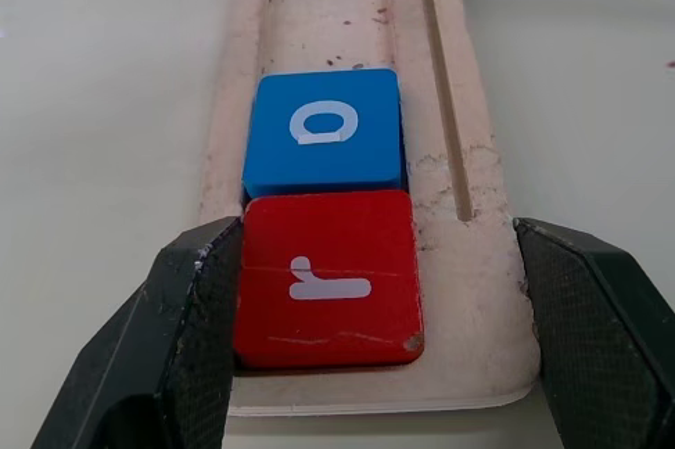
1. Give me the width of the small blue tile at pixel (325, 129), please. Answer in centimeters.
3.2cm.
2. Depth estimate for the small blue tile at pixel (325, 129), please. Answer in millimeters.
116mm.
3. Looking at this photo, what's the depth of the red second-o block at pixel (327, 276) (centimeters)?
9.7cm.
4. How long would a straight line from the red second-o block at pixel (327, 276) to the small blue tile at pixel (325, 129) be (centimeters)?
3.5cm.
